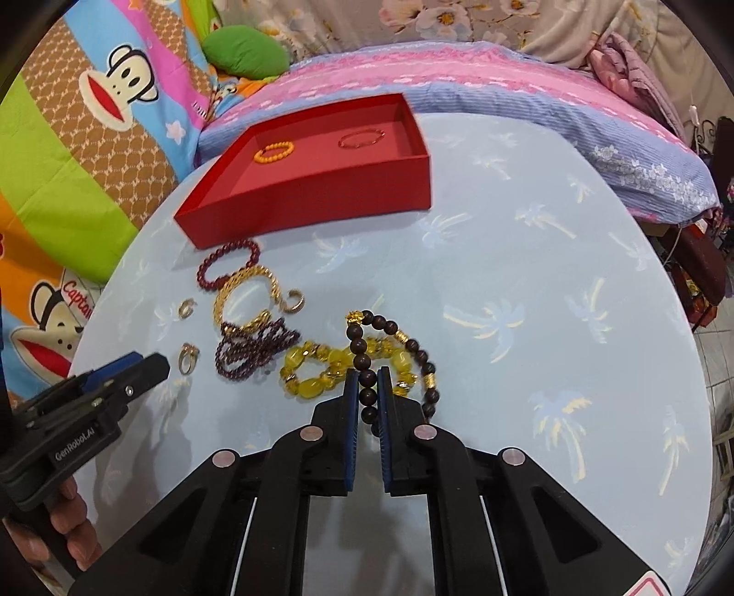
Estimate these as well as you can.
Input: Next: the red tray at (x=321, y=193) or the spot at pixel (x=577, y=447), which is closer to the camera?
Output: spot at pixel (x=577, y=447)
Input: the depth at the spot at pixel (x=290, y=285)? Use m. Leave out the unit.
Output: 0.205
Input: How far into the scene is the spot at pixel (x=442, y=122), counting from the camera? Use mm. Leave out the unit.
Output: 334
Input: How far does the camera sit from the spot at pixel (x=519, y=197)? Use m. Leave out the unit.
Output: 0.218
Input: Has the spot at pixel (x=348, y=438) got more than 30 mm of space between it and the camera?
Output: yep
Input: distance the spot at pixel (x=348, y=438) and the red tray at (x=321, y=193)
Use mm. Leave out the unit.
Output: 186
